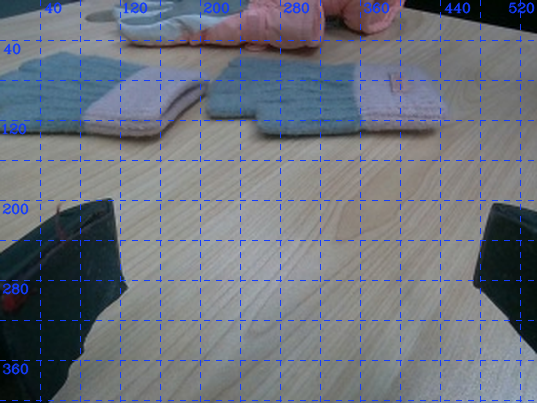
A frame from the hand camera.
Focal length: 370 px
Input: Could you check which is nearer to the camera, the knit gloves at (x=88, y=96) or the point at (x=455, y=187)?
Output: the point at (x=455, y=187)
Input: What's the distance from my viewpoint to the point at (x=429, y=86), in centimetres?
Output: about 24.7 cm
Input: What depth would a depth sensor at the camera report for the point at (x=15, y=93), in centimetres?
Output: about 25.5 cm
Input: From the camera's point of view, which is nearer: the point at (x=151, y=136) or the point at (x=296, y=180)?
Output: the point at (x=296, y=180)
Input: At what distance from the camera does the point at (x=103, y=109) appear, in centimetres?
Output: about 22.7 cm
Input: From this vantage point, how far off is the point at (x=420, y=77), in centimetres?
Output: about 26.0 cm
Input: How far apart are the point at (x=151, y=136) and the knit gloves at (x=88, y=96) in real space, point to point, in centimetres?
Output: about 5.8 cm
